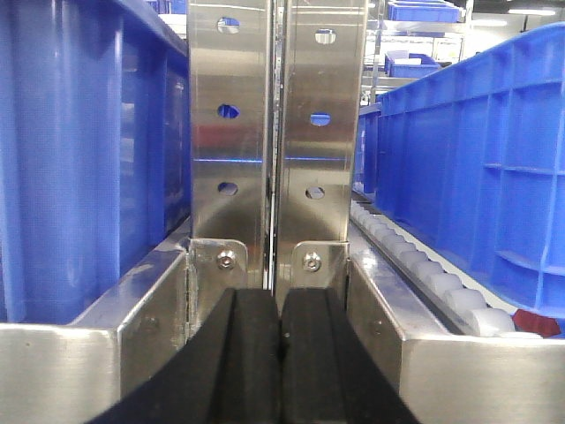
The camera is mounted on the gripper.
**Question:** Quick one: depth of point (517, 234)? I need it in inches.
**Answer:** Roughly 10.1 in.

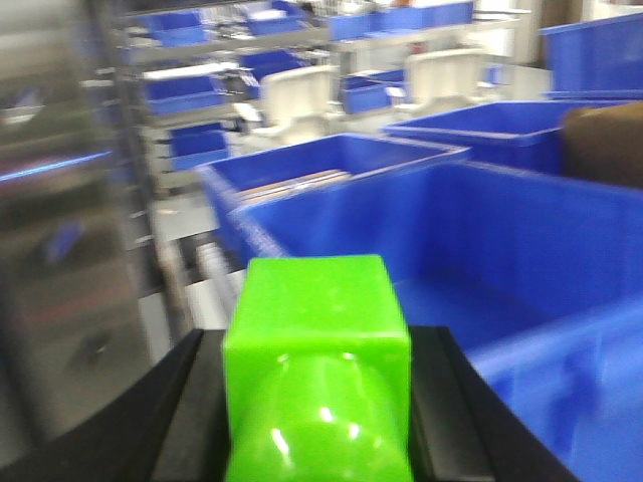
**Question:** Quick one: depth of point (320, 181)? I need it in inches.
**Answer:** Roughly 40.0 in.

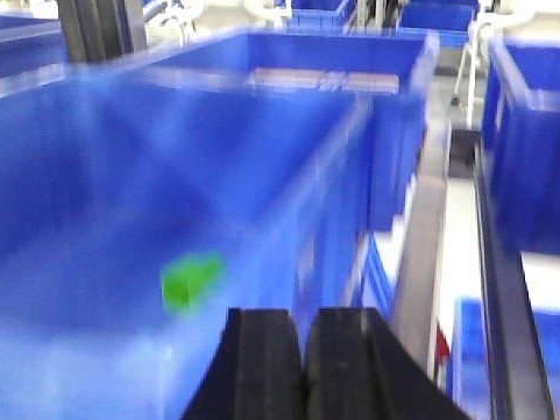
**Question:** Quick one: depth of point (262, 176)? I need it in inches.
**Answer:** Roughly 23.1 in.

